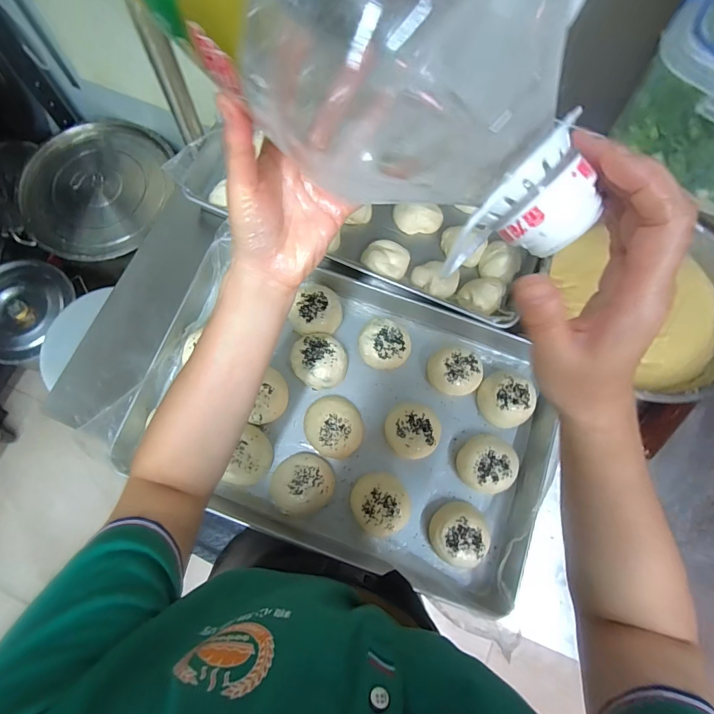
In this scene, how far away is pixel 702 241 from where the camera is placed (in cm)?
65.6

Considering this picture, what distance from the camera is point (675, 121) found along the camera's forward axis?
1.212ft

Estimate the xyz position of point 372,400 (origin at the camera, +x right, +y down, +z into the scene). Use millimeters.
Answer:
(21, 71, 618)

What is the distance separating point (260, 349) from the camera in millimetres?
317

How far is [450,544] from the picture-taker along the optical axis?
0.534 m

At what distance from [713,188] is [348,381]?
45.9cm

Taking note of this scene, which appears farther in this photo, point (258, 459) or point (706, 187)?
point (258, 459)

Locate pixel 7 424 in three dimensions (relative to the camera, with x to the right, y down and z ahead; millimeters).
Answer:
(-1283, 248, 1310)

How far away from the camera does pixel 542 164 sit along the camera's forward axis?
0.620 ft

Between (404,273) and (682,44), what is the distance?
390mm

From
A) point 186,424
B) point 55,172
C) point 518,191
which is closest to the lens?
point 518,191

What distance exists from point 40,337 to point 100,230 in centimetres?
36.3

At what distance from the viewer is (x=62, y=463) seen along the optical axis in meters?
1.364

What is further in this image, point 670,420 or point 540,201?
point 670,420

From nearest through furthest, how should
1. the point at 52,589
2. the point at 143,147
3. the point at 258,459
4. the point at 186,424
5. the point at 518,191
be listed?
the point at 518,191, the point at 52,589, the point at 186,424, the point at 258,459, the point at 143,147

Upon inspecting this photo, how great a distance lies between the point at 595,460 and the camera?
259mm

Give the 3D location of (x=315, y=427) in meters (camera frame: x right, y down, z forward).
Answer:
(-0.066, 0.107, 0.569)

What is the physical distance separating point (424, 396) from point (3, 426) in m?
1.590

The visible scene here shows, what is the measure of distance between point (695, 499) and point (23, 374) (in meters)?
1.933

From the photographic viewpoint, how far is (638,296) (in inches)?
7.83

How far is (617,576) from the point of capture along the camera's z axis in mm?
290

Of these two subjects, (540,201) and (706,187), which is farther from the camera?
(706,187)

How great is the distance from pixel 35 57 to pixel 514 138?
1432 millimetres
